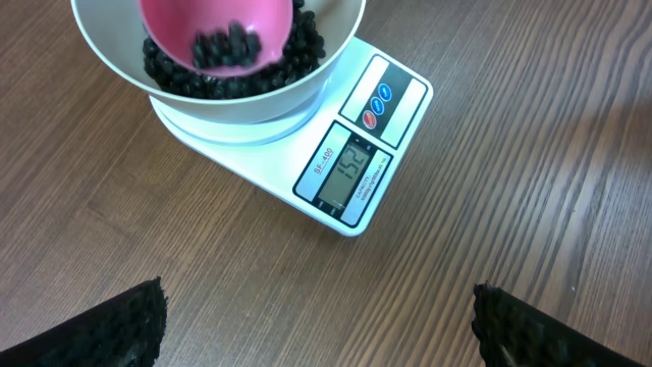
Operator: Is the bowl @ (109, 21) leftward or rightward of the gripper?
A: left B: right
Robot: A: left
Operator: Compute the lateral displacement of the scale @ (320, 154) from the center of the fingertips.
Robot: left: 5 millimetres
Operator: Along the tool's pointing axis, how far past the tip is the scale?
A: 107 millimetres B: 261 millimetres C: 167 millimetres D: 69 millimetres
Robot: C: 167 millimetres
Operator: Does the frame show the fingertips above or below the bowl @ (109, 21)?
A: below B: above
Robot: A: below
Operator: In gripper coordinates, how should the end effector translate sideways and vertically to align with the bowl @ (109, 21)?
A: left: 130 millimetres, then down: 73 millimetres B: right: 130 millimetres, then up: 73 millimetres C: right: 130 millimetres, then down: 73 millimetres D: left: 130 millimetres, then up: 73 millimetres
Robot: D: left: 130 millimetres, then up: 73 millimetres
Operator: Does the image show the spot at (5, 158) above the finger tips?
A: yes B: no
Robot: A: yes
